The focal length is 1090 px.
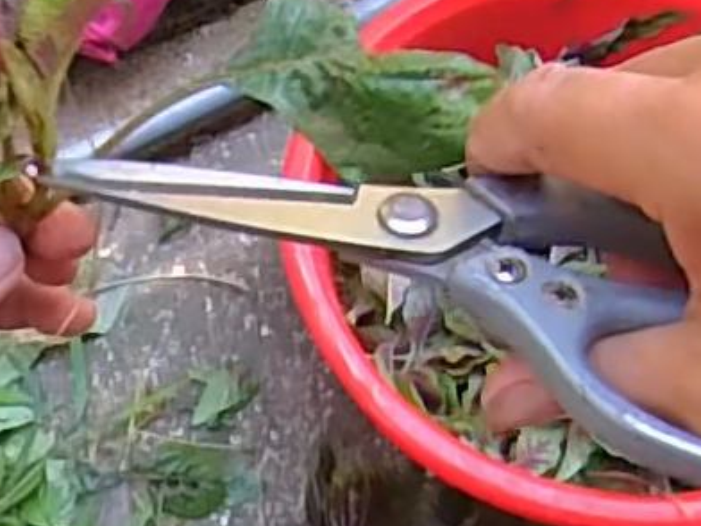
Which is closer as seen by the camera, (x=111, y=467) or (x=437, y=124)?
(x=437, y=124)

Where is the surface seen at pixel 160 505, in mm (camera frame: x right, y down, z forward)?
(-115, 146, 645)

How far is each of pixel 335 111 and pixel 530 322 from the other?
74 millimetres

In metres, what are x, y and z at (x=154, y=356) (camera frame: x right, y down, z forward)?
(-0.127, 0.061, 0.694)

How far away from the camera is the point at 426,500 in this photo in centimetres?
65.6

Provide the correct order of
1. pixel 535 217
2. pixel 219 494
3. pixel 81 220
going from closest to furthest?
pixel 535 217 → pixel 81 220 → pixel 219 494

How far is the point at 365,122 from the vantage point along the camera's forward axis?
0.263 m

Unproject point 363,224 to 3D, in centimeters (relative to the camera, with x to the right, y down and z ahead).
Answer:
(0.3, -0.8, 24.2)

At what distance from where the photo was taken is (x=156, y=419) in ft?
2.212

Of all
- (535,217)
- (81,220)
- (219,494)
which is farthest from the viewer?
(219,494)

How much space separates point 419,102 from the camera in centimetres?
25.9

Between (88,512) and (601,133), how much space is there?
1.666ft

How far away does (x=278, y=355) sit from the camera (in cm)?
69.8

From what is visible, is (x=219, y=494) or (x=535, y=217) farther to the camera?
(x=219, y=494)

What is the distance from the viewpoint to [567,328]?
22.2cm

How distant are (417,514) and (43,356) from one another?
255 millimetres

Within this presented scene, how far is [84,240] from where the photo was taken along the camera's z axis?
0.953 feet

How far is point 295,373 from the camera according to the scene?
2.276 ft

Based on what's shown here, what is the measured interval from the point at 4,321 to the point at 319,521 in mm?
303

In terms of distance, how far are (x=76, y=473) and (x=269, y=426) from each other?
0.122 metres

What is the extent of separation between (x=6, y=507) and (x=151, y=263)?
18.8 cm

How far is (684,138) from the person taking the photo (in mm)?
188
